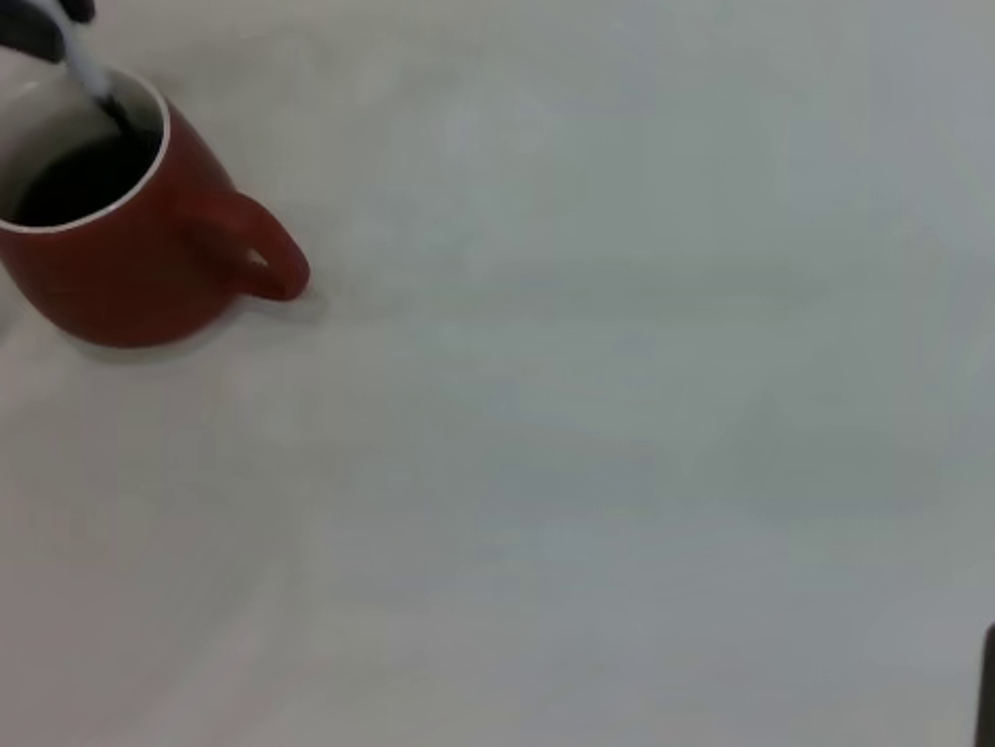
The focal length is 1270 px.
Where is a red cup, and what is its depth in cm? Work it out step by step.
Pixel: (143, 271)
Opposite edges: (34, 305), (207, 149)
Apparent size = √((207 − 34)² + (305 − 149)²) = 233 px
True size ≈ 9.9 cm
Depth = focal length × true size / apparent size = 1270 × 9.9 / 233 = 54.0 cm
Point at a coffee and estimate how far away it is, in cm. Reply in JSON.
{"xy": [97, 173], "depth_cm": 55.6}
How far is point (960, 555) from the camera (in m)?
0.50
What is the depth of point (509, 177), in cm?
59.5
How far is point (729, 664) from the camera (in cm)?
47.7
